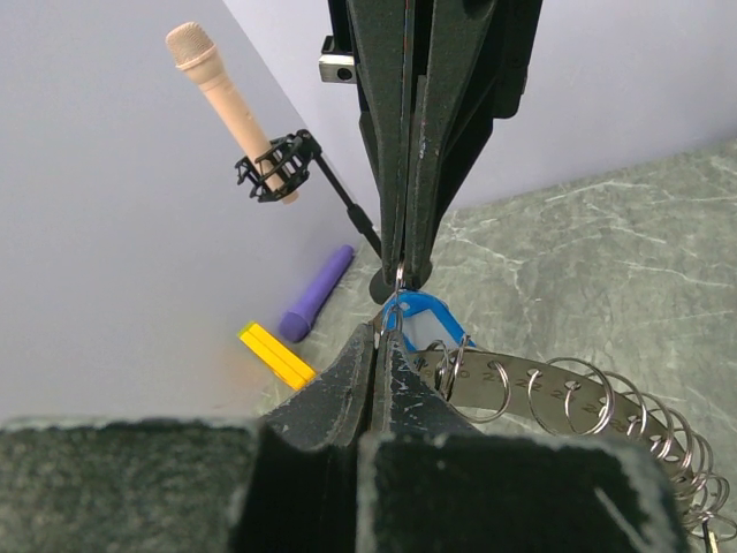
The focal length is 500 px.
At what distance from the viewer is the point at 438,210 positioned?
0.165 metres

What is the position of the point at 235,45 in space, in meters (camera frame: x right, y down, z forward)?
(-0.221, -0.387, 0.848)

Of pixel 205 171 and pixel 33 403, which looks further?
pixel 205 171

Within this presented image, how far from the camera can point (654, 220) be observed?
583 mm

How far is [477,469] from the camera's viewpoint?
0.104 feet

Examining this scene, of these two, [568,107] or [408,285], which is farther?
[568,107]

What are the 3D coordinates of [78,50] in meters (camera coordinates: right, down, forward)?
(-0.369, -0.289, 0.657)

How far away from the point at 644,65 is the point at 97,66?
72.3 centimetres

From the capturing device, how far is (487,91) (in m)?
0.170

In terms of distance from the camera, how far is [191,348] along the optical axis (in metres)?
0.716

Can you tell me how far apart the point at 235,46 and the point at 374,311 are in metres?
0.502

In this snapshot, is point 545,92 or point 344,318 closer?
point 545,92

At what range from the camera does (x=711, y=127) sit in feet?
2.143

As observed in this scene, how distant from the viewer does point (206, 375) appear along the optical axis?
0.727m

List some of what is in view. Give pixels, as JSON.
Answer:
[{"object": "blue key", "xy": [413, 319]}]

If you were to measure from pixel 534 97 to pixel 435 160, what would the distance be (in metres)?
0.674

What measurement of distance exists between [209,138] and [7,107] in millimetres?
256

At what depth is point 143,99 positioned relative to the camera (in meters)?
0.713
